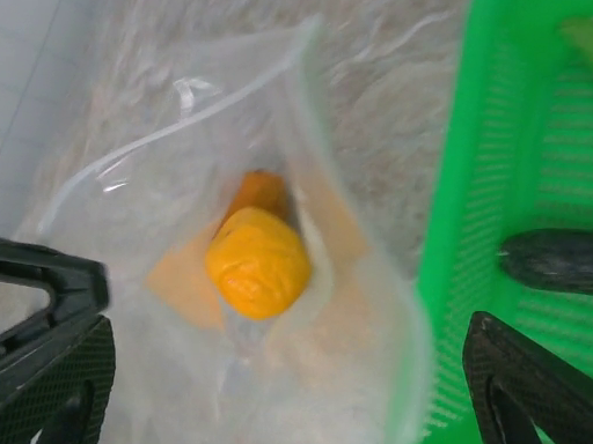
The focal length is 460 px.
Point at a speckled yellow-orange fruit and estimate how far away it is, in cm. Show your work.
Pixel: (257, 264)
Edge pixels: (221, 226), (294, 300)
Size in pixels = sqrt((294 - 221)**2 + (300 - 226)**2) = 104 px
Physical size ~ 7.8 cm
Depth = focal length * physical size / size in pixels = 460 * 7.8 / 104 = 34.5 cm
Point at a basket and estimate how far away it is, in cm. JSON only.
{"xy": [546, 149], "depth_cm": 31.8}
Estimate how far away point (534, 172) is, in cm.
31.7
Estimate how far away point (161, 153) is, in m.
0.52
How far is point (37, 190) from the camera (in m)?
0.63
